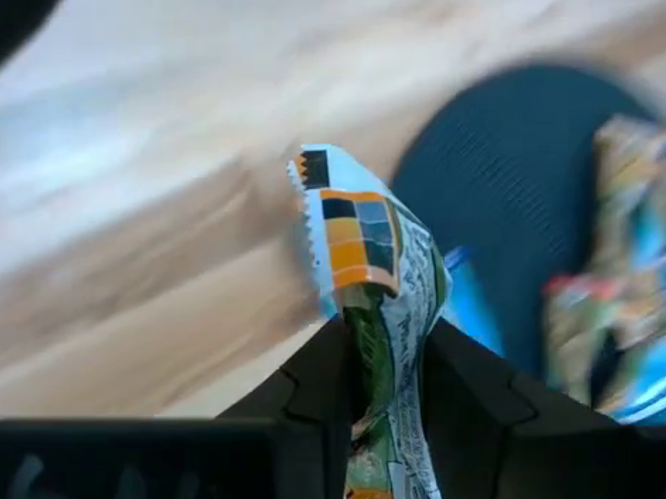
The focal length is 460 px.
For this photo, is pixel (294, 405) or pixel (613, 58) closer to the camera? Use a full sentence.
Of pixel (294, 405) and pixel (613, 58), the one in front from the camera's view is pixel (294, 405).

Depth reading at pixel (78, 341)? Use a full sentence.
In camera coordinates, pixel (78, 341) has a depth of 177 mm.

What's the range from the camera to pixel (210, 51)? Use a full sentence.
The depth of pixel (210, 51) is 204 mm.

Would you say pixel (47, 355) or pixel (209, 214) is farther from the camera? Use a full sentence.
Of pixel (47, 355) and pixel (209, 214), the one with the larger depth is pixel (209, 214).

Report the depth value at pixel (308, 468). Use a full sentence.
Measured from the camera, pixel (308, 468) is 43 mm away.

